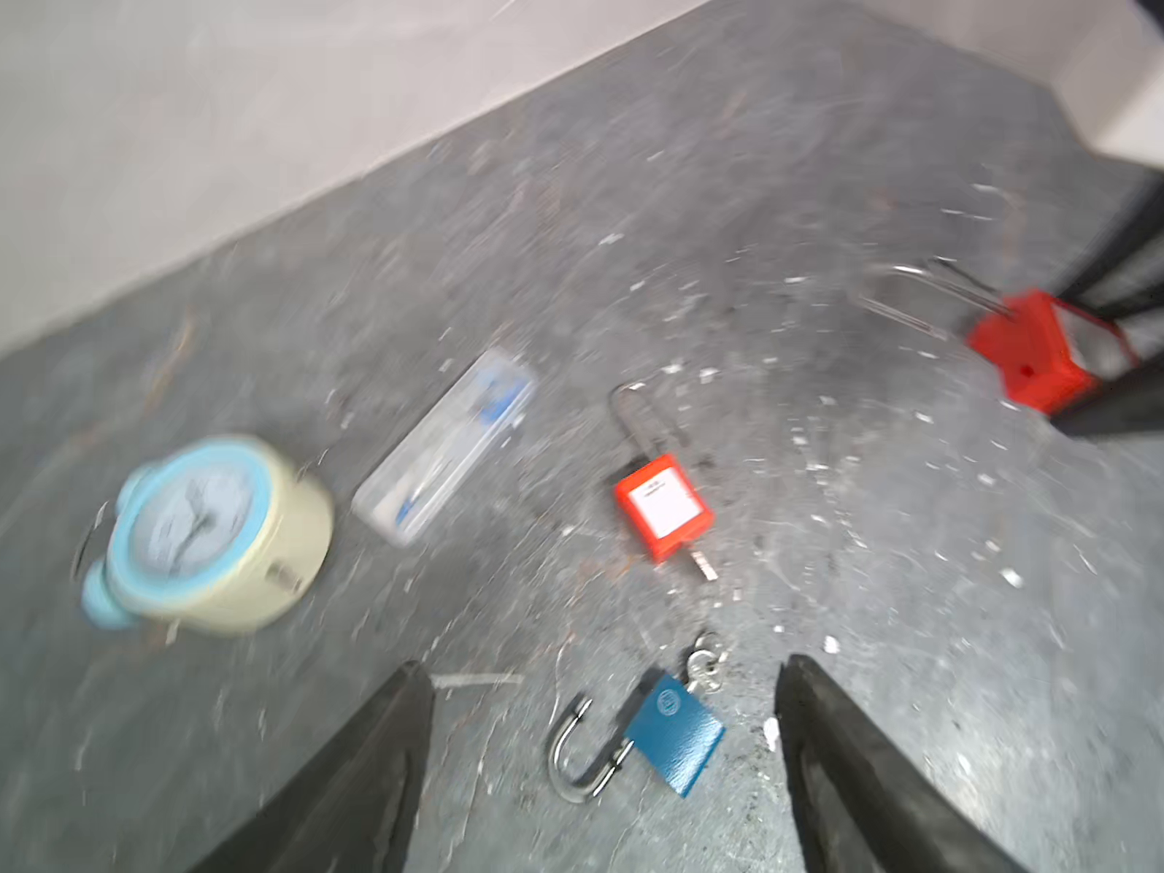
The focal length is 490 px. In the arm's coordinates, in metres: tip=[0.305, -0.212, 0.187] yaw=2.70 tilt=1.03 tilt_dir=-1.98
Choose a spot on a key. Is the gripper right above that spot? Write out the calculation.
Key: at (706, 666)
Spot straight below the gripper: (615, 727)
Gap right in the picture ≈ 0.047 m
Gap up in the picture ≈ 0.024 m
Picture right, in the arm's axes = (cos(yaw), sin(yaw)) = (cos(2.70), sin(2.70)) = (-0.904, 0.427)
Picture up, in the arm's axes = (-sin(yaw), cos(yaw)) = (-0.427, -0.904)
Move = gap right · picture right + gap up · picture up = 0.047 · (-0.904, 0.427) + 0.024 · (-0.427, -0.904) = (-0.053, -0.002) m
Target = tip + move = (0.305, -0.212) + (-0.053, -0.002) = (0.252, -0.214) m
Length of the move = √((-0.053)² + (-0.002)²) = 0.053 m
Lined up (within 0.02 m)? 0.053 ≥ 0.02, so no
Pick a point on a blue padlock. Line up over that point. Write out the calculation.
Blue padlock: at (671, 732)
Spot straight below the gripper: (615, 727)
Gap right in the picture ≈ 0.026 m
Gap up in the picture ≈ -0.002 m
Picture right, in the arm's axes = (cos(yaw), sin(yaw)) = (cos(2.70), sin(2.70)) = (-0.904, 0.427)
Picture up, in the arm's axes = (-sin(yaw), cos(yaw)) = (-0.427, -0.904)
Move = gap right · picture right + gap up · picture up = 0.026 · (-0.904, 0.427) + (-0.002) · (-0.427, -0.904) = (-0.023, 0.013) m
Target = tip + move = (0.305, -0.212) + (-0.023, 0.013) = (0.282, -0.199) m
Length of the move = √((-0.023)² + 0.013²) = 0.026 m
Already lined up (within 0.02 m)? 0.026 ≥ 0.02, so no
